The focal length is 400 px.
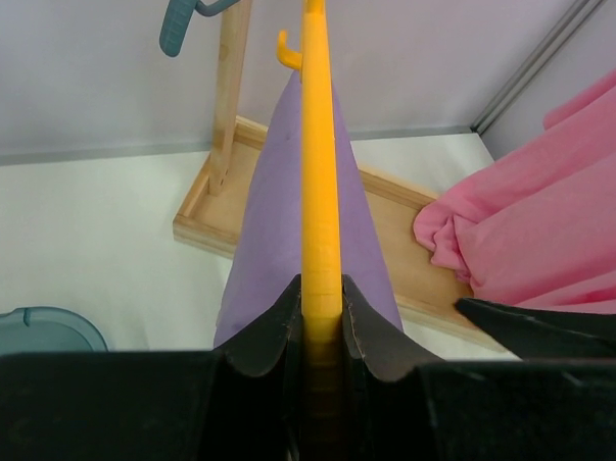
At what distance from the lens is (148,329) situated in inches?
21.14

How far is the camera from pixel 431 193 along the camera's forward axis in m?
0.72

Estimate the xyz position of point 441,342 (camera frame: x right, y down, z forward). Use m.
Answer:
(0.217, 0.181, 0.637)

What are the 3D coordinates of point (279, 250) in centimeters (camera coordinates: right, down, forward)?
(-1.4, 1.0, 19.4)

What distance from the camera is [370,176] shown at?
0.71 meters

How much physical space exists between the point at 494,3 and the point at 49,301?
2.672 feet

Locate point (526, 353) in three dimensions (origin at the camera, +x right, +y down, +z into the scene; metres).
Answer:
(0.117, 0.066, 0.208)

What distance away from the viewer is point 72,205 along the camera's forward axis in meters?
0.59

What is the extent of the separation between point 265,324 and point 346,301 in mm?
29

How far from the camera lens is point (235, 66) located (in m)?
0.45

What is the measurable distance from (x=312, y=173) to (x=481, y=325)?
0.16m

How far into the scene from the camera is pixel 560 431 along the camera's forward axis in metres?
0.03

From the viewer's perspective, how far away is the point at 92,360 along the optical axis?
0.114 feet

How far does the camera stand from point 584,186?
0.49 metres

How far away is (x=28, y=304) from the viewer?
1.692 ft

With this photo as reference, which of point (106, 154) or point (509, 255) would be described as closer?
point (509, 255)

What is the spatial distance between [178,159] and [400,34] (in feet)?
1.40

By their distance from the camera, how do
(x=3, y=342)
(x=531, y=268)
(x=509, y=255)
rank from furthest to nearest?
(x=509, y=255), (x=531, y=268), (x=3, y=342)

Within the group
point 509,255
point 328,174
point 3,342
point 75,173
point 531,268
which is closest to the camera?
point 328,174

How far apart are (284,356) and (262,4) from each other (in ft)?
1.86

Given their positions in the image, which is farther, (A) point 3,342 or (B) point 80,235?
(B) point 80,235

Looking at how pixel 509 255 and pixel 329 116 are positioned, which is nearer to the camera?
pixel 329 116

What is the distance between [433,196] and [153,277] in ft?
1.61
